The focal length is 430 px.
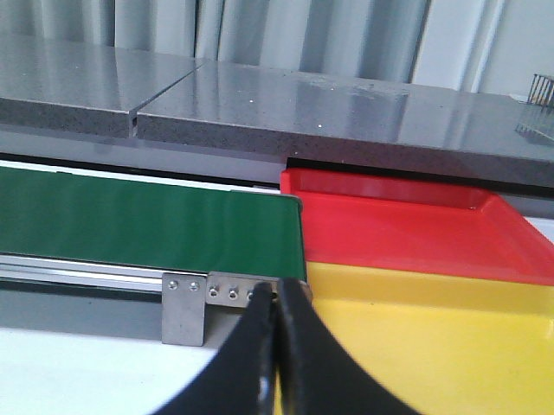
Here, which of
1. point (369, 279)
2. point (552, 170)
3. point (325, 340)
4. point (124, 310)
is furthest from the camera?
point (552, 170)

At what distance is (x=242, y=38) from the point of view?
1174 mm

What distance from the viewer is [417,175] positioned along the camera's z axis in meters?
0.64

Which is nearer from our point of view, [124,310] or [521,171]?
[124,310]

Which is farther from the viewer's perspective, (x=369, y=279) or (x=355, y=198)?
(x=355, y=198)

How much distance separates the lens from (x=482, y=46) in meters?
1.11

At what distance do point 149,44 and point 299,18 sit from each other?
1.394ft

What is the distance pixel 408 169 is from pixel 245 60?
0.74 metres

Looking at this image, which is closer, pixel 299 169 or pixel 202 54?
pixel 299 169

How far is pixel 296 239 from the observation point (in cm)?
37.9

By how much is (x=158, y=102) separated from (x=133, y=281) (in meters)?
0.41

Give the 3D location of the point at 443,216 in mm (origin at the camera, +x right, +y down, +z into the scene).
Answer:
(243, 28, 615)

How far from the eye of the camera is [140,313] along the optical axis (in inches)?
14.71

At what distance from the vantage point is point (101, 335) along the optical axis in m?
0.34

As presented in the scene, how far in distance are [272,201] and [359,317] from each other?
0.468 ft

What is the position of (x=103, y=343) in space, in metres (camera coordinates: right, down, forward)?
(-0.135, 0.115, 0.339)

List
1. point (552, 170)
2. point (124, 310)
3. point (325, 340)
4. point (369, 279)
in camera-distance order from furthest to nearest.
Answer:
point (552, 170) → point (369, 279) → point (124, 310) → point (325, 340)

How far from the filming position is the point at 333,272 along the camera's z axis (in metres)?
0.41

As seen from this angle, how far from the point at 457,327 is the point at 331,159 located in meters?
0.29

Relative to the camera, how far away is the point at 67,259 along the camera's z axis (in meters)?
0.32

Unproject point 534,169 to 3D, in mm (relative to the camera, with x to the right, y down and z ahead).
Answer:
(368, -40, 608)

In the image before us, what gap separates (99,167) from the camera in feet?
2.11

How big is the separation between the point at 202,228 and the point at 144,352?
4.32 inches
